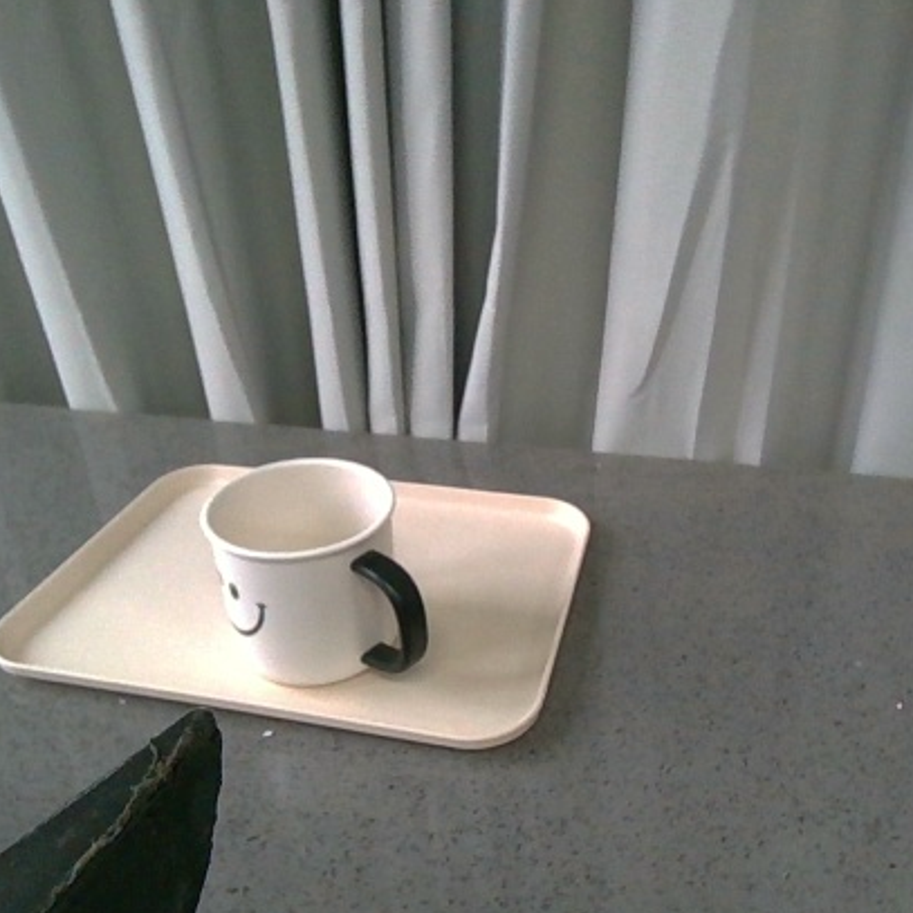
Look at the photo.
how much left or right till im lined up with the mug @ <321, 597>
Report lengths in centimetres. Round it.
Left 10 cm

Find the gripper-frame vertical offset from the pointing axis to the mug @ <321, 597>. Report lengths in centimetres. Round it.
Down 16 cm

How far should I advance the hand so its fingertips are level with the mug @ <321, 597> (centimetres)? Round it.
~27 cm

